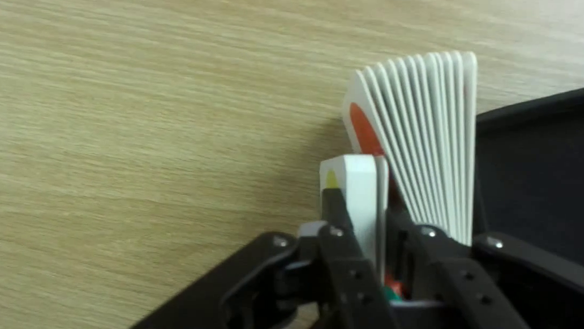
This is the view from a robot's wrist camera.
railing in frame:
no
